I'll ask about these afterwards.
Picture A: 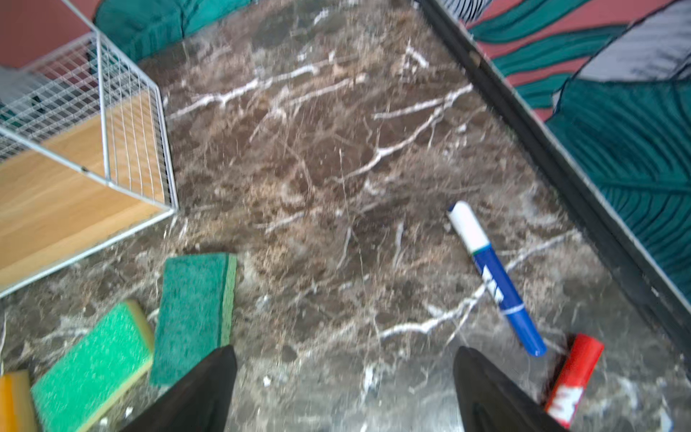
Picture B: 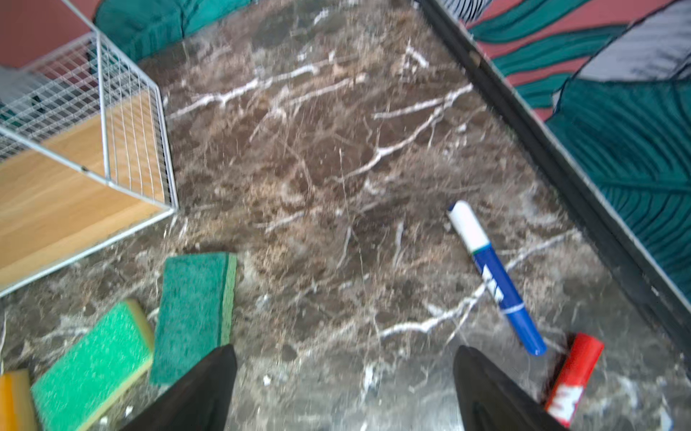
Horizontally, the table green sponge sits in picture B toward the left.
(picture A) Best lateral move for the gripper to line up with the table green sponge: left.
